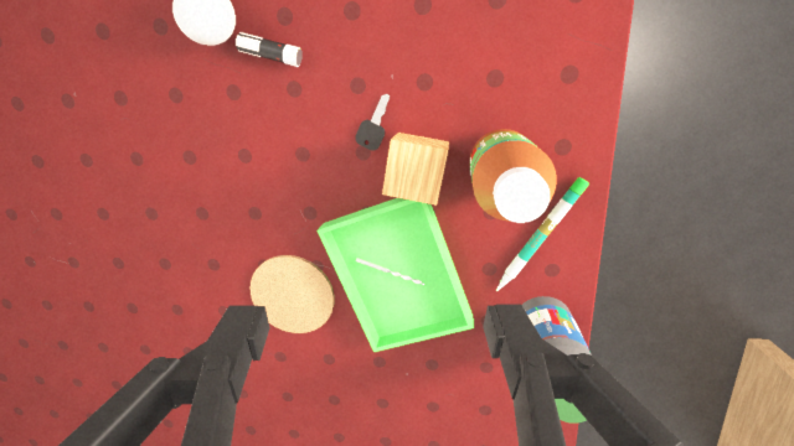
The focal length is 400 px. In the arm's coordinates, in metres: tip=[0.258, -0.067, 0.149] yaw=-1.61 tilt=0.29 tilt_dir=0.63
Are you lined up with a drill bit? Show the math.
Drill bit: at (387, 270)
Spot straight below the gripper: (420, 189)
Offset right in the image ≈ -0.029 m
Offset up in the image ≈ -0.090 m
Image right, in the arm's axes = (cos(yaw), sin(yaw)) = (cos(-1.61), sin(-1.61)) = (-0.039, -0.999)
Image up, in the arm's axes = (-sin(yaw), cos(yaw)) = (0.999, -0.039)
Move = offset right * image right + offset up * image up = -0.029 * (-0.039, -0.999) + (-0.090) * (0.999, -0.039) = (-0.089, 0.032) m
Goal = tip + move = (0.258, -0.067) + (-0.089, 0.032) = (0.169, -0.035) m
Length of the move = sqrt((-0.089)^2 + 0.032^2) = 0.095 m
Lined up (within 0.02 m)? 0.095 >= 0.02, so no
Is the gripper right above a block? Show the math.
Block: at (414, 167)
Spot straight below the gripper: (420, 189)
Offset right in the image ≈ -0.005 m
Offset up in the image ≈ 0.017 m
Image right, in the arm's axes = (cos(yaw), sin(yaw)) = (cos(-1.61), sin(-1.61)) = (-0.039, -0.999)
Image up, in the arm's axes = (-sin(yaw), cos(yaw)) = (0.999, -0.039)
Move = offset right * image right + offset up * image up = -0.005 * (-0.039, -0.999) + 0.017 * (0.999, -0.039) = (0.017, 0.004) m
Goal = tip + move = (0.258, -0.067) + (0.017, 0.004) = (0.275, -0.063) m
Length of the move = sqrt(0.017^2 + 0.004^2) = 0.017 m
Lined up (within 0.02 m)? 0.017 < 0.02, so yes
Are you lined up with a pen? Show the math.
Pen: at (544, 231)
Spot straight below the gripper: (420, 189)
Offset right in the image ≈ 0.104 m
Offset up in the image ≈ -0.038 m
Image right, in the arm's axes = (cos(yaw), sin(yaw)) = (cos(-1.61), sin(-1.61)) = (-0.039, -0.999)
Image up, in the arm's axes = (-sin(yaw), cos(yaw)) = (0.999, -0.039)
Move = offset right * image right + offset up * image up = 0.104 * (-0.039, -0.999) + (-0.038) * (0.999, -0.039) = (-0.042, -0.102) m
Goal = tip + move = (0.258, -0.067) + (-0.042, -0.102) = (0.216, -0.169) m
Length of the move = sqrt((-0.042)^2 + (-0.102)^2) = 0.110 m
Lined up (within 0.02 m)? 0.110 >= 0.02, so no
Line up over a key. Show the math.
Key: at (372, 128)
Spot straight below the gripper: (420, 189)
Offset right in the image ≈ -0.046 m
Offset up in the image ≈ 0.040 m
Image right, in the arm's axes = (cos(yaw), sin(yaw)) = (cos(-1.61), sin(-1.61)) = (-0.039, -0.999)
Image up, in the arm's axes = (-sin(yaw), cos(yaw)) = (0.999, -0.039)
Move = offset right * image right + offset up * image up = -0.046 * (-0.039, -0.999) + 0.040 * (0.999, -0.039) = (0.042, 0.044) m
Goal = tip + move = (0.258, -0.067) + (0.042, 0.044) = (0.300, -0.023) m
Length of the move = sqrt(0.042^2 + 0.044^2) = 0.061 m
Lined up already (within 0.02 m)? 0.061 >= 0.02, so no
